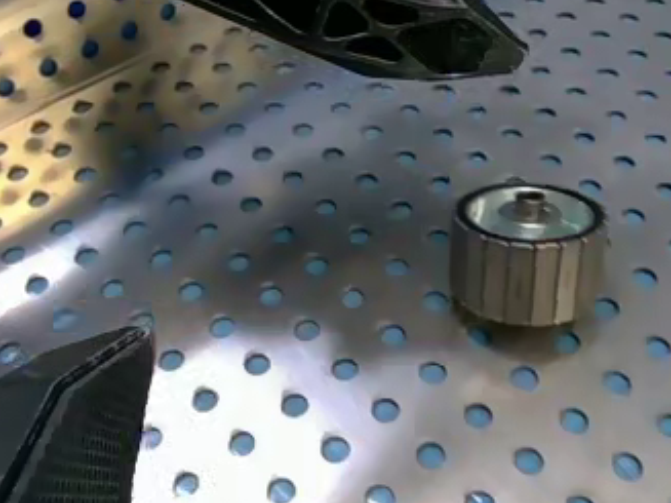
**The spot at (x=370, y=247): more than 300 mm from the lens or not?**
No.

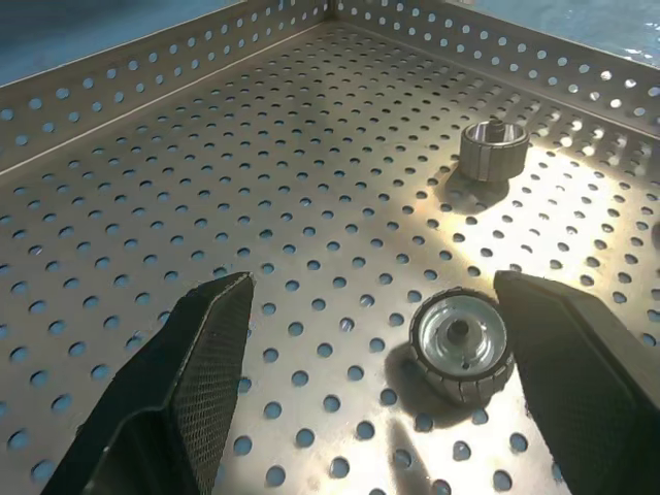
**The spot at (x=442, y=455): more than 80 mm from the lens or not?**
Yes.

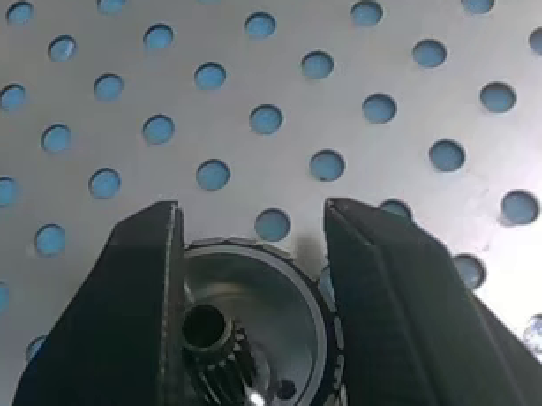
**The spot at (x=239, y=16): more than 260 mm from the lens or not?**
No.

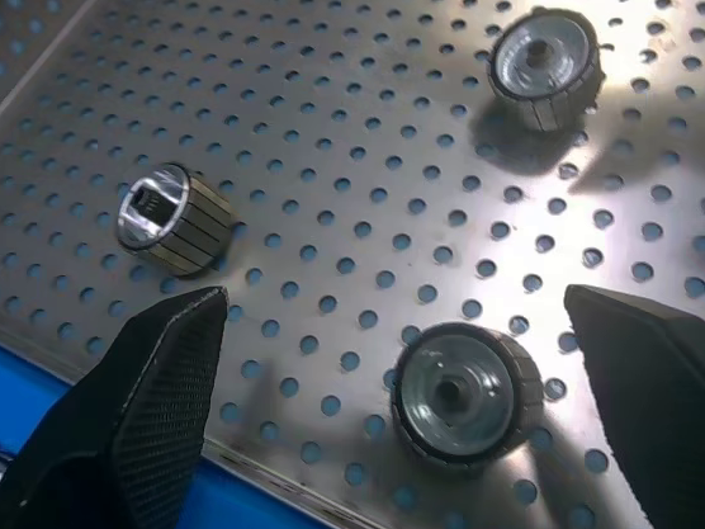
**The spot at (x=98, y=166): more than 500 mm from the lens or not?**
No.

